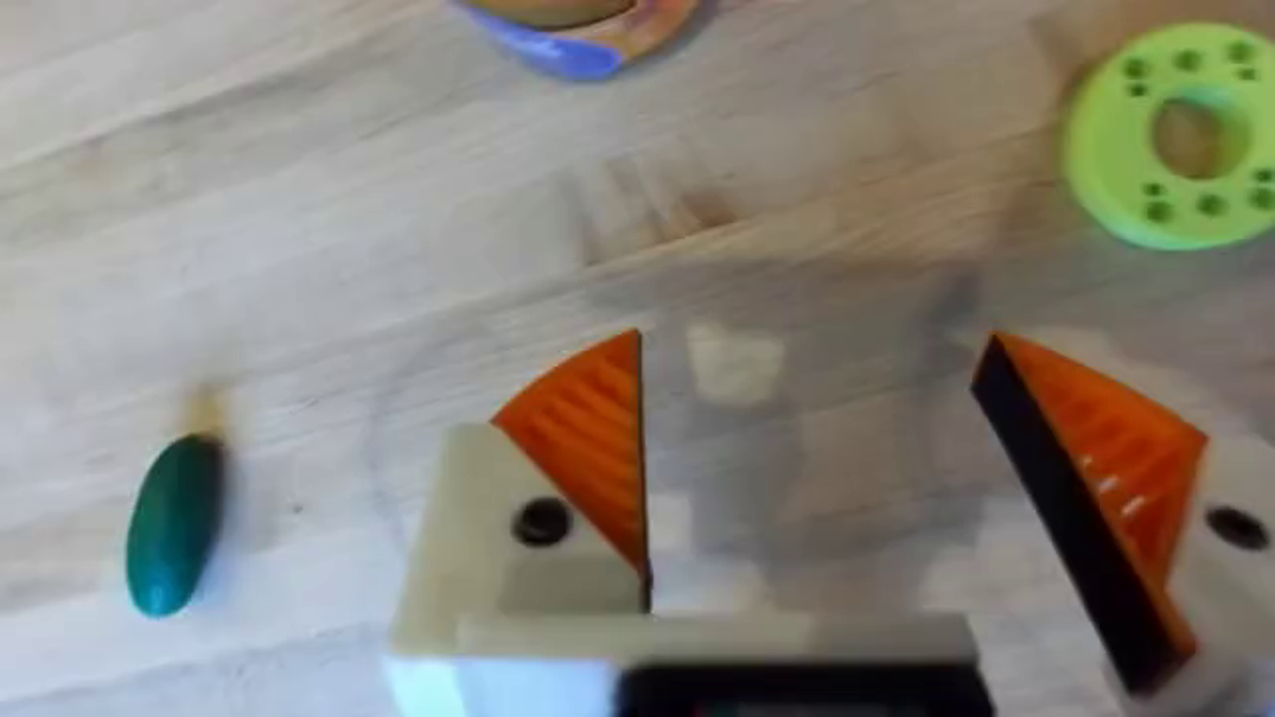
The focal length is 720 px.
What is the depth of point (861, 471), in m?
0.326
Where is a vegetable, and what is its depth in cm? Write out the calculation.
Position in the image: (178, 522)
Endpoints: (149, 616), (215, 384)
Size in the image = √((215 − 149)² + (616 − 384)²) = 241 px
Real size ≈ 11.3 cm
Depth = focal length × real size ÷ size in the image = 720 × 11.3 ÷ 241 = 33.8 cm
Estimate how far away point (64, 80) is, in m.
0.403
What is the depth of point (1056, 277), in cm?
32.1
